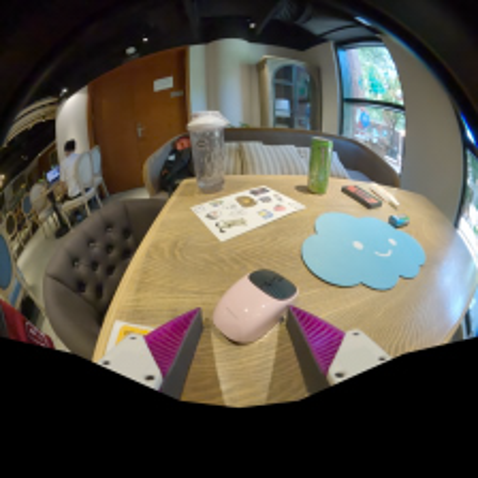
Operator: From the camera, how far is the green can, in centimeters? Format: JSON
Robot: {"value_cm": 39.1}
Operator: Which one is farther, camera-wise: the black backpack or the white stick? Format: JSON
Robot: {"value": "black backpack"}
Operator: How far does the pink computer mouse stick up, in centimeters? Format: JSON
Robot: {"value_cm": 3.3}
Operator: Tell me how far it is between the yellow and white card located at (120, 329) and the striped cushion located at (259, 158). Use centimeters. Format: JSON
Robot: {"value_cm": 122.2}
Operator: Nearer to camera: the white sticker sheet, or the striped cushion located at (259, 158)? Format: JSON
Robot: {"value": "white sticker sheet"}
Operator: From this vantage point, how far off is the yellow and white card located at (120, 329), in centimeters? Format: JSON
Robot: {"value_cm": 17.7}
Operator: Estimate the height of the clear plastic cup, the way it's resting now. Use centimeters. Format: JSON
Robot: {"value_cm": 20.6}
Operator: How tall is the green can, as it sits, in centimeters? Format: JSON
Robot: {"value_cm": 14.2}
